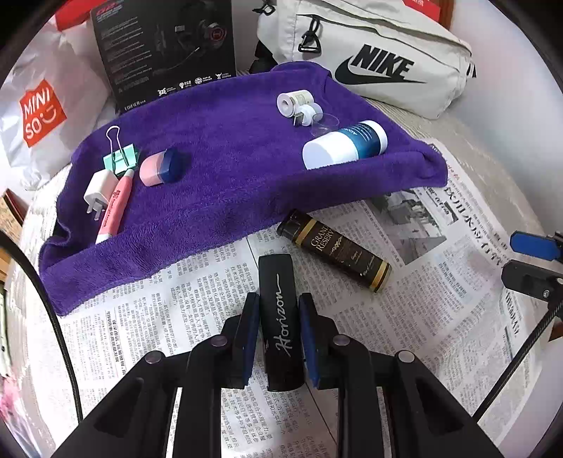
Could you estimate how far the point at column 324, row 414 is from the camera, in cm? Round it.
About 9 cm from the camera.
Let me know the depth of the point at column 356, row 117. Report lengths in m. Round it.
0.20 m from the camera.
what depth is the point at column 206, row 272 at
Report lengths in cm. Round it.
Approximately 14 cm.
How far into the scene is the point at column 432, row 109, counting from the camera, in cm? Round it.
The point at column 432, row 109 sits about 24 cm away.
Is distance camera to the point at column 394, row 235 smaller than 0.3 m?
Yes.
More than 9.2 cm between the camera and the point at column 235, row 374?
No.
